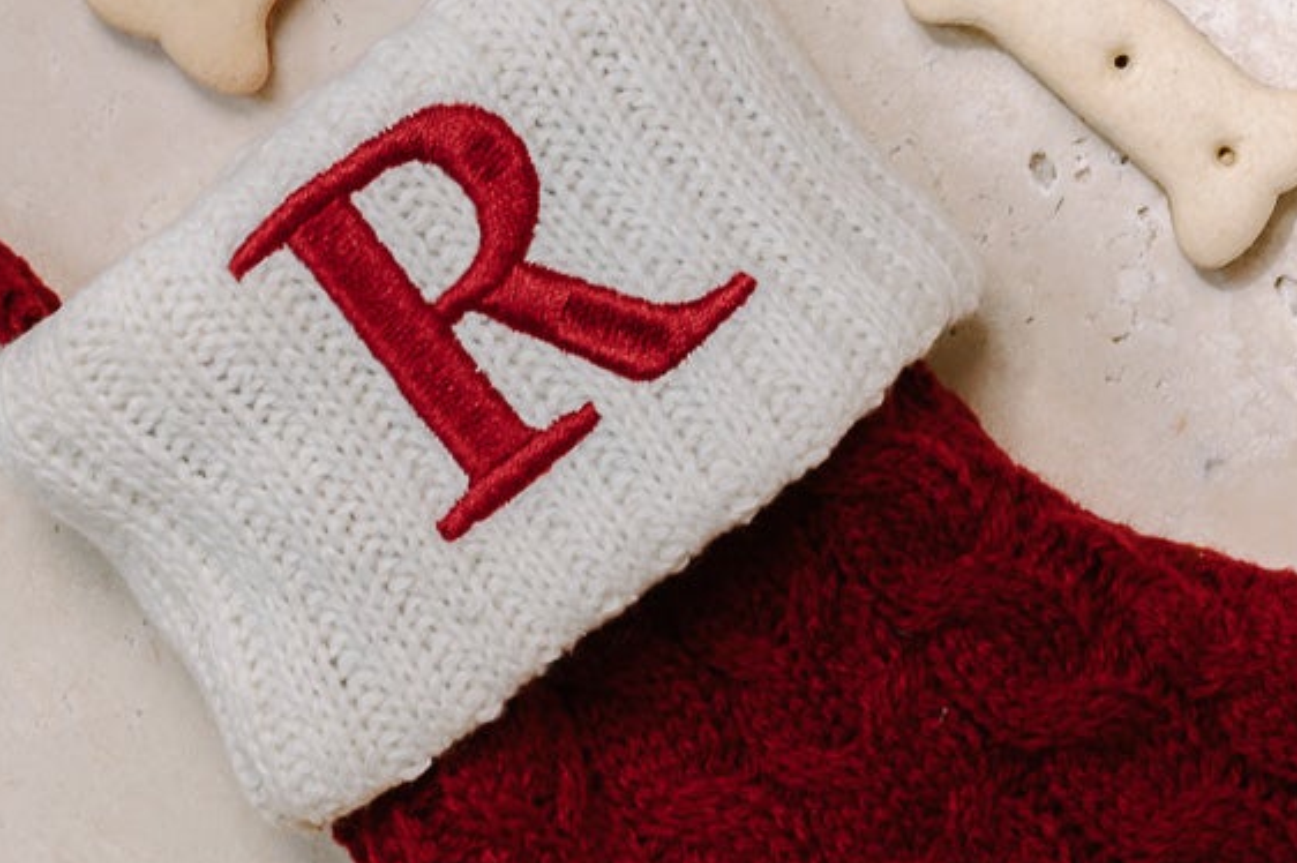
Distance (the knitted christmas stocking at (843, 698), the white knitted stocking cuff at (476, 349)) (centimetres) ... 5.4
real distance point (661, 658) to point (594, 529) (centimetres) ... 2.4
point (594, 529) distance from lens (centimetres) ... 39.0
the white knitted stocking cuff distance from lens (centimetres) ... 39.4
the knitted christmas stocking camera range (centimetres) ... 40.8
